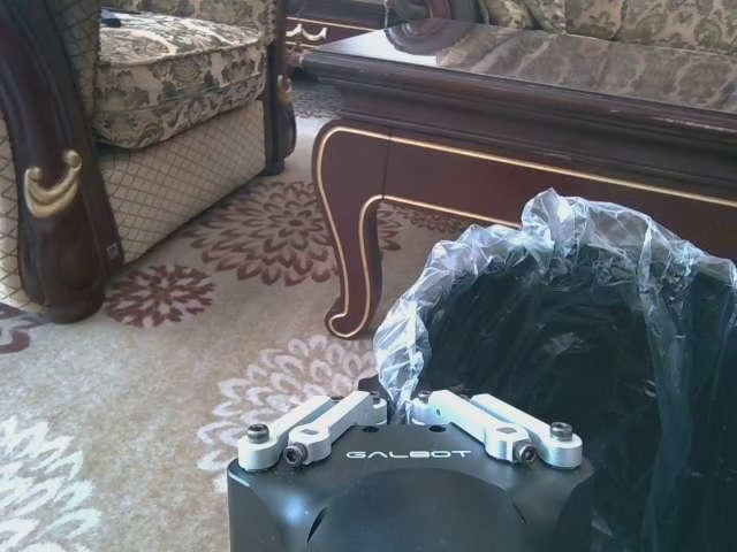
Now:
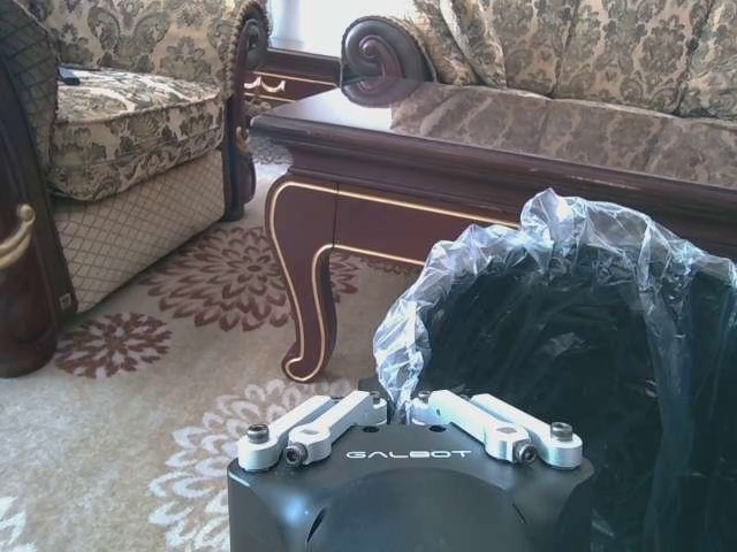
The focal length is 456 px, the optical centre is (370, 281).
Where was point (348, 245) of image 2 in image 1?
[398, 196]
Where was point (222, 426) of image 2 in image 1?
[266, 378]
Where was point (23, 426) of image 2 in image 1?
[77, 370]
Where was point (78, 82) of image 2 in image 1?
[119, 23]
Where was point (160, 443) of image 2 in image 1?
[206, 392]
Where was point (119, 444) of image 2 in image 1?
[166, 392]
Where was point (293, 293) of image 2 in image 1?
[338, 247]
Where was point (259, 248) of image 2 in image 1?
[300, 203]
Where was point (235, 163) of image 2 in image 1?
[276, 114]
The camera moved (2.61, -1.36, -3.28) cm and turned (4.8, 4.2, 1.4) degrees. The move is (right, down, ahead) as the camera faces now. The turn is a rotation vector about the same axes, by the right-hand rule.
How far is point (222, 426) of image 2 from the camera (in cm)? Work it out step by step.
Match in image 1: (266, 378)
Lens distortion: small
With the camera's turn undone = (266, 378) rotated by (-4.8, -4.2, -1.4) degrees = (230, 424)
Shift in x = 230 - 222 = 8 px, too small to triangulate
Depth by eye ≈ 80.2 cm
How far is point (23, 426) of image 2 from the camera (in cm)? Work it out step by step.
Match in image 1: (77, 370)
Lens distortion: small
With the camera's turn undone = (77, 370) rotated by (-4.8, -4.2, -1.4) degrees = (23, 424)
Shift in y = 424 - 426 = -2 px, too small to triangulate
Depth by eye ≈ 75.2 cm
